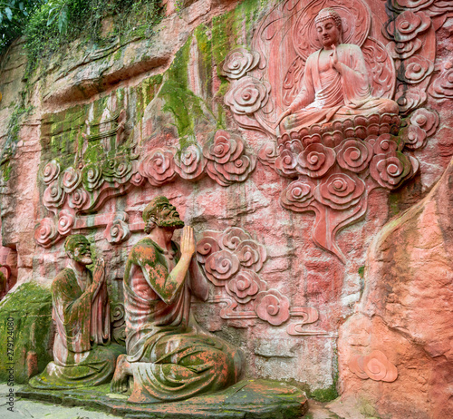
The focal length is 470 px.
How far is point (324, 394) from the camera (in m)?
4.822
